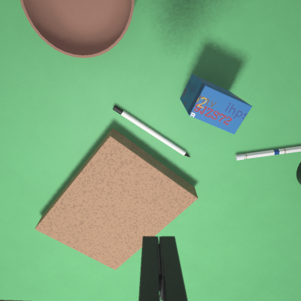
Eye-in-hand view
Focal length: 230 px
How far back from the lens is point (221, 81)? Measure in m. Return JSON.
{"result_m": 0.330}
How far back from the lens is the box at (214, 104)? Measure in m. Return JSON.
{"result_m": 0.262}
How far back from the lens is the pen at (150, 130)? Measure in m. Return JSON.
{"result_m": 0.354}
How far back from the lens is point (123, 31)? Measure in m. Return JSON.
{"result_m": 0.266}
How far back from the lens is point (262, 290)? Measure in m. Return JSON.
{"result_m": 0.556}
How far back from the lens is the pencil at (273, 152)? Measure in m. Return JSON.
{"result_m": 0.374}
Which is nearer to us in this shot, point (294, 287) or point (83, 156)? Return JSON.
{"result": "point (83, 156)"}
How far into the scene is point (109, 116), counting from the camera? Measure in m. Return JSON.
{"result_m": 0.350}
